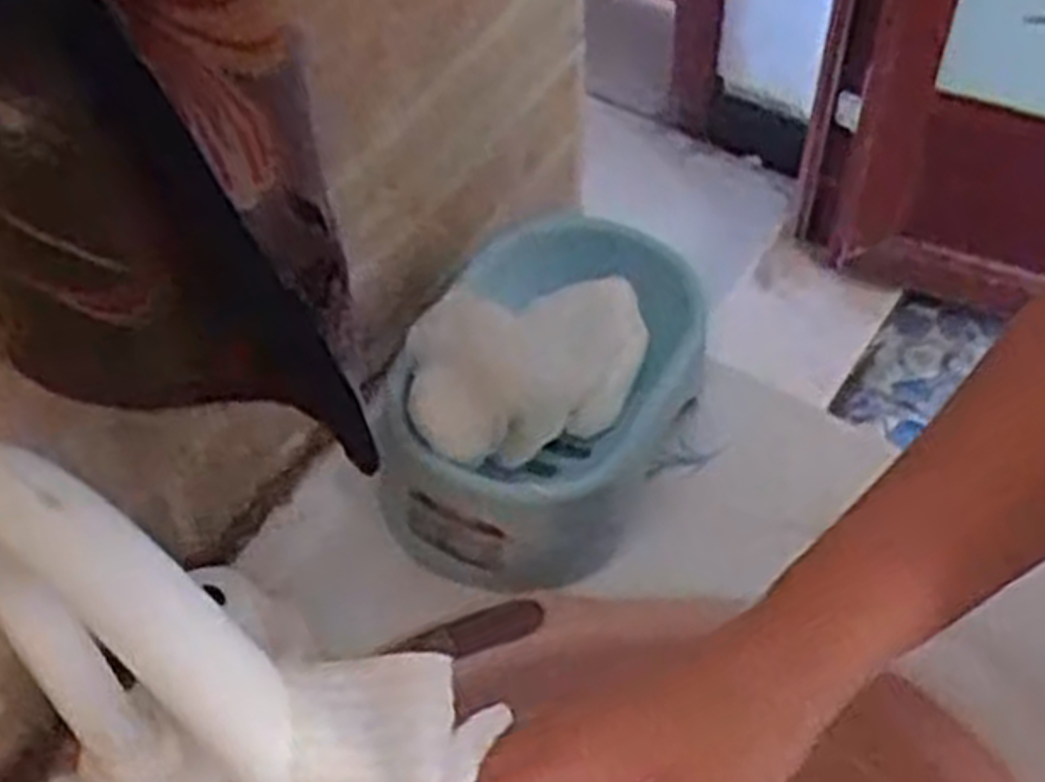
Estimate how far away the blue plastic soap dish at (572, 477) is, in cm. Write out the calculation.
Edge pixels: (538, 219), (538, 590)
Real span ~ 15.6 cm
Apparent span = 590 - 219 = 371 px
Focal length ~ 1340 px
Distance = focal length * real span / apparent span = 1340 * 15.6 / 371 = 56.3 cm
